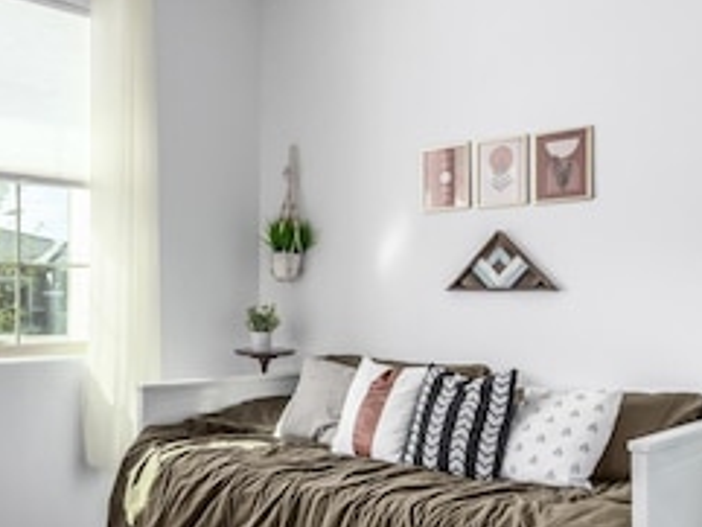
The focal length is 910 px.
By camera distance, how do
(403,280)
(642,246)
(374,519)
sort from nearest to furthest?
(374,519), (642,246), (403,280)

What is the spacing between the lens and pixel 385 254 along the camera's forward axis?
13.9ft

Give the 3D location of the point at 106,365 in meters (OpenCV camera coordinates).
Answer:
(-1.06, 0.44, 3.81)

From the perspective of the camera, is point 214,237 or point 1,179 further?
point 214,237

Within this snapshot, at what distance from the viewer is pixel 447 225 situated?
403cm

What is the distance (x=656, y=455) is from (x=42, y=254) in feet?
8.38

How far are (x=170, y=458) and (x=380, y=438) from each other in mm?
812

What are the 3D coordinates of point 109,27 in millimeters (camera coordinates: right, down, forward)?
(-1064, -1032, 3875)

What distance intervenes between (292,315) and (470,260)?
104cm

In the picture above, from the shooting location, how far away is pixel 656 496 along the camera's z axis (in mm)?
2451

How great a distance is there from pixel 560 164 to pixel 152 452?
1970 millimetres

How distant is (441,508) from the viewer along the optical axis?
2766mm

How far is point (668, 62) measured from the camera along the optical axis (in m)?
3.47

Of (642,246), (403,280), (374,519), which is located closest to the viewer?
(374,519)

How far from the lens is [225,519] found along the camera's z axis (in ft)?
10.5

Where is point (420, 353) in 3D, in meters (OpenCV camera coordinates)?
(0.29, 0.40, 4.11)

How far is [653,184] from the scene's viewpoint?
349 centimetres

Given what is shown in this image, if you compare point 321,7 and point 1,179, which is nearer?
point 1,179

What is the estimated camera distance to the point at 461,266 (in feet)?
13.1

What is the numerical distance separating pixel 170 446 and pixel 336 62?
2.03 metres

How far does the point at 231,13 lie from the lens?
4578 millimetres

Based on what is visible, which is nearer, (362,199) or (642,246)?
(642,246)

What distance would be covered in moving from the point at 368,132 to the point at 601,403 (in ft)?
5.66
